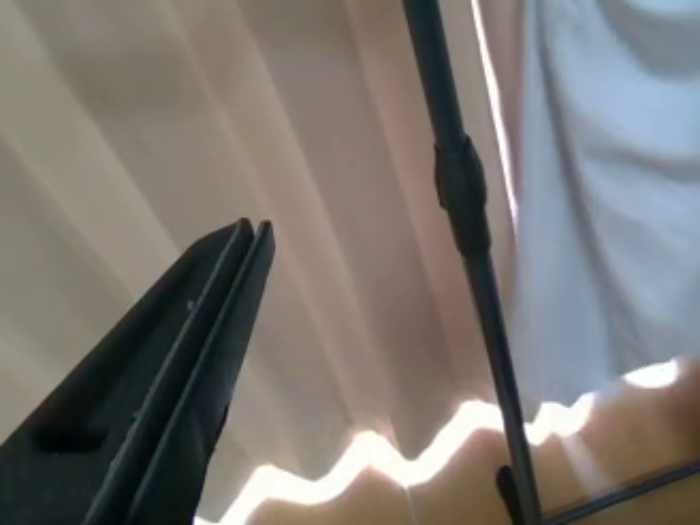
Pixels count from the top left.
Operator: distance from camera to the spot at pixel (400, 368)?
Robot: Approximately 106.0 cm
Operator: Compute the depth of the spot at pixel (325, 109) in camera coordinates.
Robot: Approximately 75.4 cm
Operator: Say the depth of the spot at pixel (658, 502).
Robot: Approximately 99.0 cm
Operator: How far back from the lens is the spot at pixel (355, 363)?
Robot: Approximately 106.5 cm
Operator: From where this photo was taken, how far away is the spot at pixel (645, 457)?
Robot: Approximately 104.1 cm
Operator: Let me check the distance from the spot at pixel (325, 109) to the spot at pixel (400, 368).
Robot: Approximately 45.5 cm
